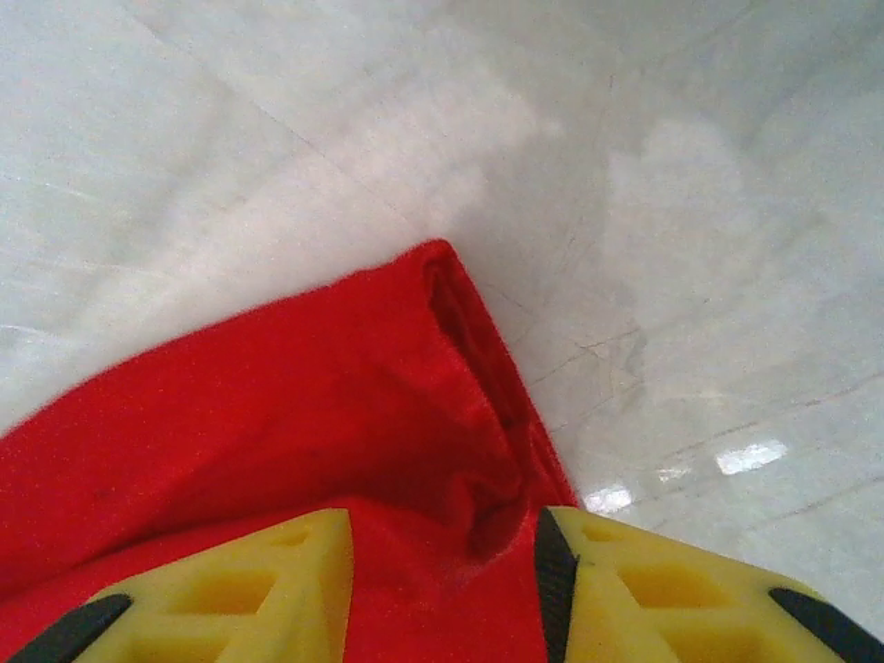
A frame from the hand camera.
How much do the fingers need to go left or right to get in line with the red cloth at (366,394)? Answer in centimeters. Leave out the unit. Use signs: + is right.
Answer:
-1.9
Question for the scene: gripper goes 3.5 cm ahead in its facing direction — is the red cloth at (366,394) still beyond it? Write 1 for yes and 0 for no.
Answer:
1
